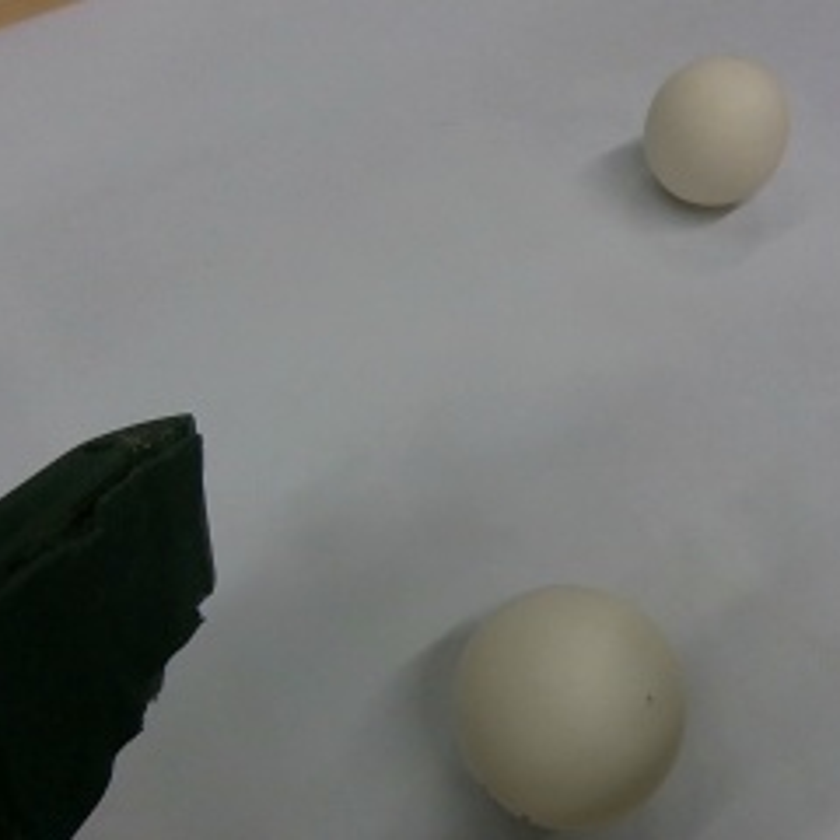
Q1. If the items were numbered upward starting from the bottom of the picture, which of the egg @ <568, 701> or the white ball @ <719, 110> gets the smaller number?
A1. The egg.

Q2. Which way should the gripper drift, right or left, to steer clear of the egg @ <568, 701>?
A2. Left.

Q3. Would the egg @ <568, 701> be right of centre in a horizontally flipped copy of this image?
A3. No.

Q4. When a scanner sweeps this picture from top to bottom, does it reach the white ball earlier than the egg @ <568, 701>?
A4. Yes.

